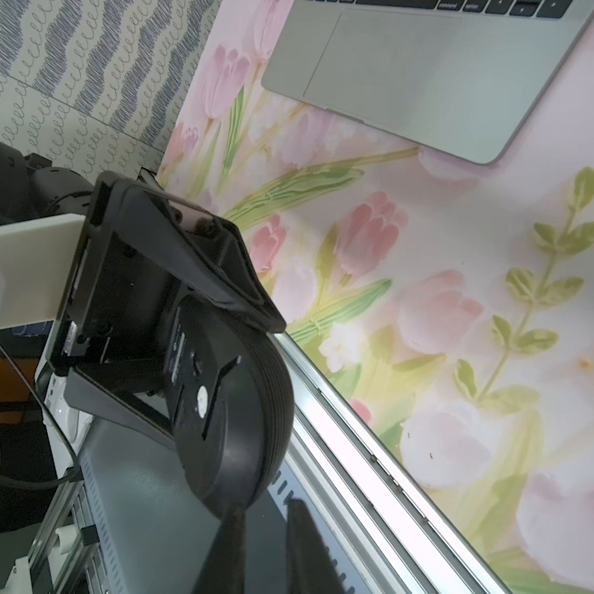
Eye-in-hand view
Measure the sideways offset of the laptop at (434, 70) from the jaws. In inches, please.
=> Estimate: 5.5 in right.
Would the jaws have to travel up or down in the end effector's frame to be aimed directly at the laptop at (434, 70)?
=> Move the gripper up.
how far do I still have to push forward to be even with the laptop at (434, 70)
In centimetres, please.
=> 29.1 cm from the fingertips.
